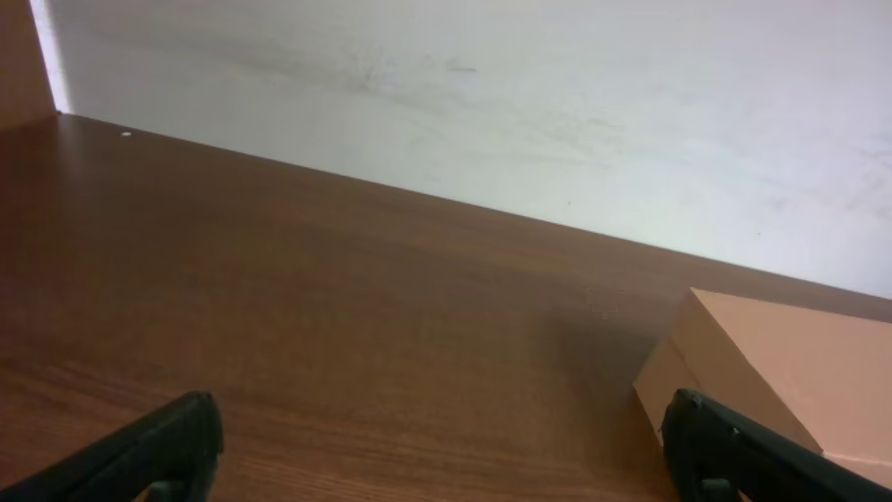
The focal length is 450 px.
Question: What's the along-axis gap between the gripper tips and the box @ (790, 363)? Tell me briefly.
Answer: 0.139 meters ahead.

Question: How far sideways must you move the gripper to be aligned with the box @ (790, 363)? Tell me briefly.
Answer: For the box @ (790, 363): 0.202 meters to the right.

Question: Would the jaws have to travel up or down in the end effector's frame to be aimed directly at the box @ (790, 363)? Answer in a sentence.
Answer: For pointing at the box @ (790, 363), the required vertical shift in the gripper's frame is down.

